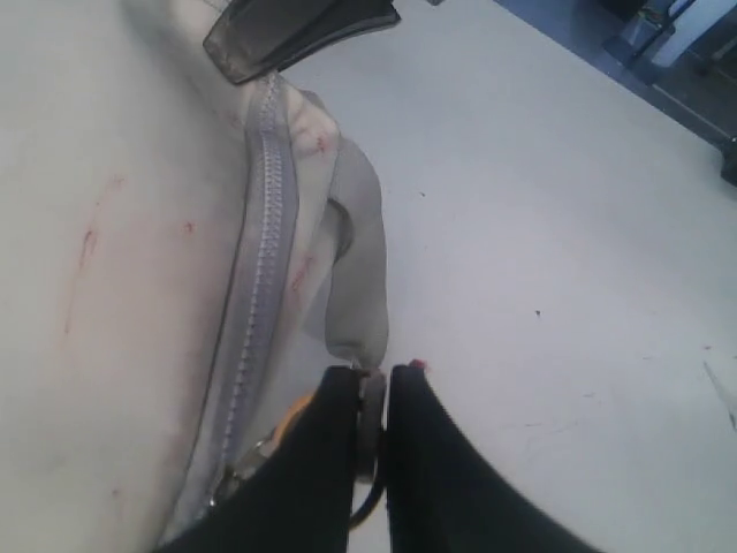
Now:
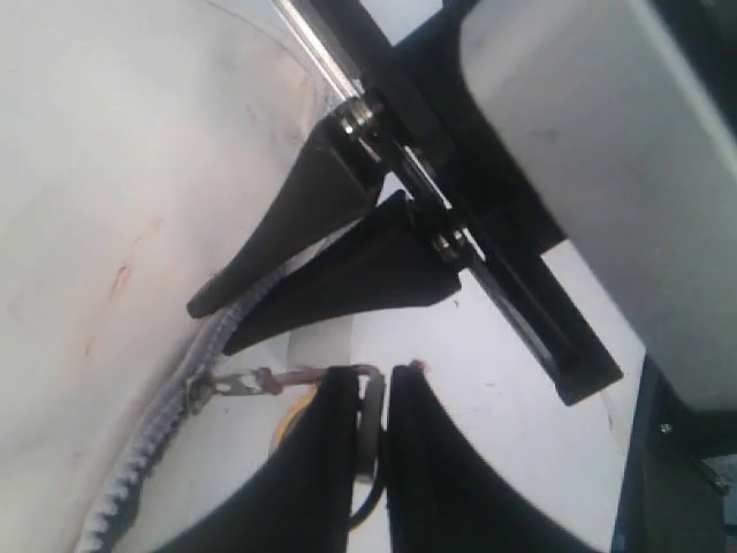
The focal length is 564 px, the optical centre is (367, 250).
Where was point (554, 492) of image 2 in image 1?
[678, 503]
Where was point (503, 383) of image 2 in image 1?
[604, 390]
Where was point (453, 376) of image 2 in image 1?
[545, 389]
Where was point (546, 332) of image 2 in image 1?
moved
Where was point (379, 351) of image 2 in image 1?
[462, 373]
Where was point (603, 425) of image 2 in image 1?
[727, 423]
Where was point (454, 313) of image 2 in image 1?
[538, 323]
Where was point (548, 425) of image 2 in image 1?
[662, 430]
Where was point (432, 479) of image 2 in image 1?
on the gripper
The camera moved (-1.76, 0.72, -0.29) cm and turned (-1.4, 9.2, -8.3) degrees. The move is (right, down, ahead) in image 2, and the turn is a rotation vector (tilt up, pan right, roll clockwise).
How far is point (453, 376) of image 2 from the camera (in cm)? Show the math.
Match in image 1: (545, 389)
Lens distortion: small
With the camera's turn undone = (545, 389) rotated by (1.4, -9.2, 8.3) degrees = (429, 387)
Disparity in x = 429 - 453 = -24 px
Pixels from centre = 429 - 367 = 62 px
Depth = (focal length * move right - pixels from centre * move ahead) / disparity = (564 * (-1.76) - 62 * (-0.29)) / (-24) = (-992.64 - (-17.98)) / (-24) = -974.66 / (-24) = 40.6 cm
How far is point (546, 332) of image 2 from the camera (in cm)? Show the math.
Match in image 1: it moved, so can't triangulate
Estimated depth ≈ 15.1 cm
